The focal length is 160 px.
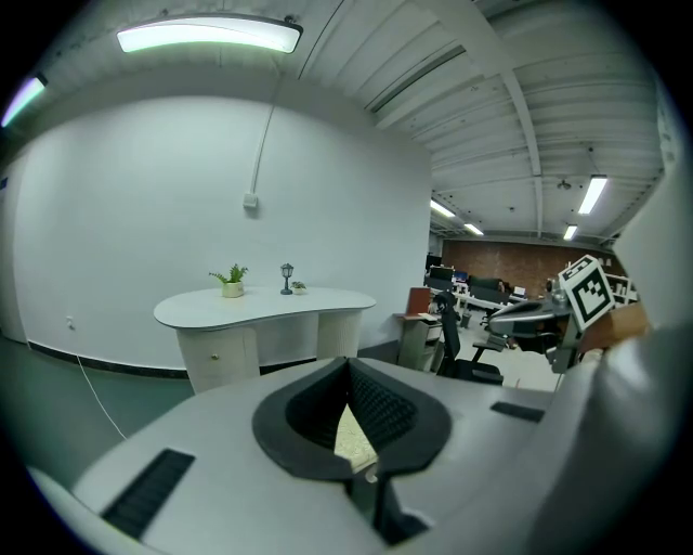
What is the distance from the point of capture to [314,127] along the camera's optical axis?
1104 millimetres

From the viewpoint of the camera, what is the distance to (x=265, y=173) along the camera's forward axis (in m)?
1.011

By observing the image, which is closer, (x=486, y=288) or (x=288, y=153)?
(x=288, y=153)

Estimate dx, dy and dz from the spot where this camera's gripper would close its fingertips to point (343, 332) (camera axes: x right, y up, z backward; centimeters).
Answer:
(-2.6, -28.6, -87.2)

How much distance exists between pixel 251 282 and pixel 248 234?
0.341 metres

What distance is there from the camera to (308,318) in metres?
1.337

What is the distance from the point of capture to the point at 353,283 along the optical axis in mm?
1528

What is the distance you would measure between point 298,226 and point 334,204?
0.365 m

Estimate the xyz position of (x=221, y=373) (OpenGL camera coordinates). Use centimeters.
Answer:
(-55.6, -42.7, -56.0)

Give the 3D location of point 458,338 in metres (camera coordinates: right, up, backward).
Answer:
(1.108, -0.608, -1.384)

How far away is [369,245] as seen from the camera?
156.0cm

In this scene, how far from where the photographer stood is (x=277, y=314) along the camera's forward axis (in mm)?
693

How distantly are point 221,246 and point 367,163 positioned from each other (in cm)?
147.4

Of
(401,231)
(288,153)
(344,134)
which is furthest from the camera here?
(401,231)

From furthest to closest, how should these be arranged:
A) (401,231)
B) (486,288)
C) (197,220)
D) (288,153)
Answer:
1. (486,288)
2. (401,231)
3. (288,153)
4. (197,220)

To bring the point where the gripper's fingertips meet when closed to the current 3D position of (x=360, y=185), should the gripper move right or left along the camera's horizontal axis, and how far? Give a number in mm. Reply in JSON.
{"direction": "right", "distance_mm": 117}

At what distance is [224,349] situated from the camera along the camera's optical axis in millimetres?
571

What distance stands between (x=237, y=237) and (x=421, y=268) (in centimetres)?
204.0

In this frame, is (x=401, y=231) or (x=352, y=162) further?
(x=401, y=231)

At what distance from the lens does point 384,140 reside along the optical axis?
147.0 centimetres

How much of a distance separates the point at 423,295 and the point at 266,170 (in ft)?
7.152

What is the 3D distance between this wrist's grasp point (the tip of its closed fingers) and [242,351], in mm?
790

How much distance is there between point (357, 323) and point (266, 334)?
2.391ft

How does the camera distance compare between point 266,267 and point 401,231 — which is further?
point 401,231

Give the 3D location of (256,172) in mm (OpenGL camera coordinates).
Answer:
(-652, 754, -973)

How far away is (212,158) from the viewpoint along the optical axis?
79.9cm

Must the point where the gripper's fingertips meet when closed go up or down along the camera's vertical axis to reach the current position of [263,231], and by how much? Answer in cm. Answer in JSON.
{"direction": "up", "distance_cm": 38.5}
